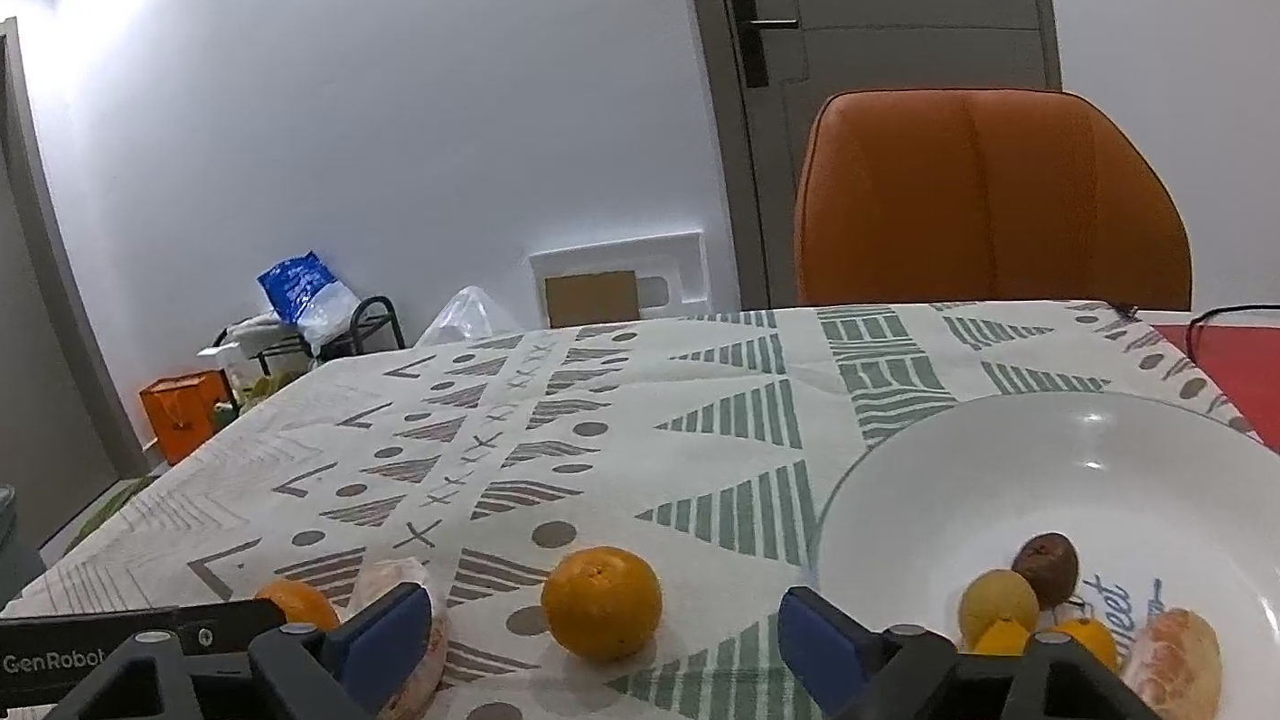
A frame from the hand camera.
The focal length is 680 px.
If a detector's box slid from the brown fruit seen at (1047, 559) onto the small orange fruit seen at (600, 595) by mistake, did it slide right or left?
Left.

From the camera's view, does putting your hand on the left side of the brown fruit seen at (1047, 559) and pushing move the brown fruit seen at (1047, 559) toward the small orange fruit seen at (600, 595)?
No.

